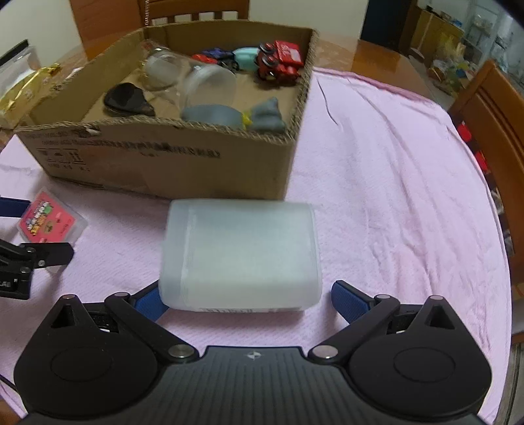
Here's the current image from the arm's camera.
The white container — how wide is it in reality (inches)? Digits only.

3.0

